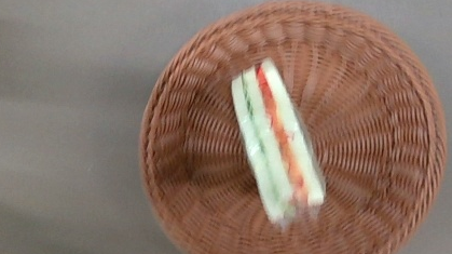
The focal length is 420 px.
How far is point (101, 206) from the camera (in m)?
0.48
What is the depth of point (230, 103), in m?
0.43
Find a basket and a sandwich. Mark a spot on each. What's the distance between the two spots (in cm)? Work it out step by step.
Basket: pixel (378, 201), depth ≈ 44.6 cm
Sandwich: pixel (277, 146), depth ≈ 35.6 cm
Gap across the image ≈ 13.0 cm
Depth gap = 44.6 − 35.6 = 9.0 cm
Total distance = √(gap across the image² + depth gap²) = √(13.0² + 9.0²) = 15.8 cm
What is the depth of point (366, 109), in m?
0.43
